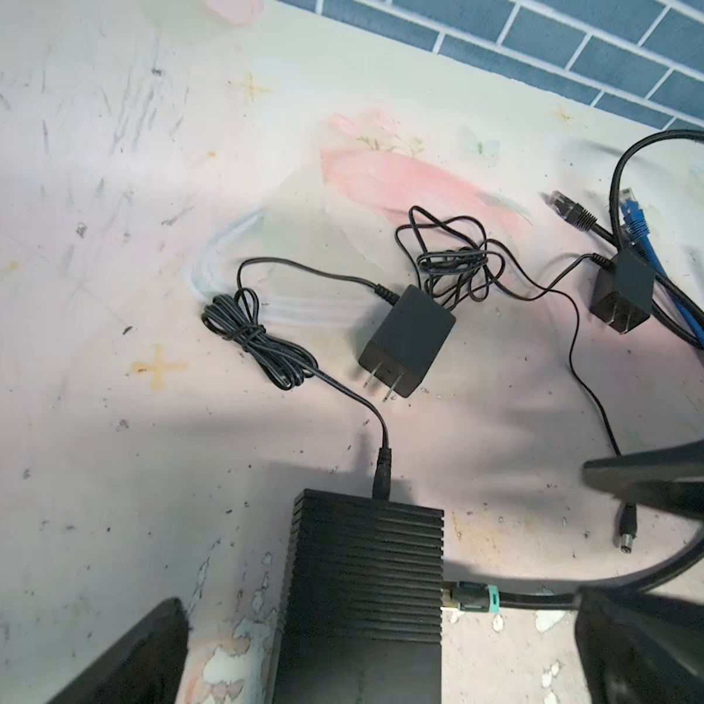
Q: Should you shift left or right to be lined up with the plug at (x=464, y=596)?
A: right
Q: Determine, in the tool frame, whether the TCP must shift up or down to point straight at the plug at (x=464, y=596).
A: down
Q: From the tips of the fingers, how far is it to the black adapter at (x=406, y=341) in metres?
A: 0.142 m
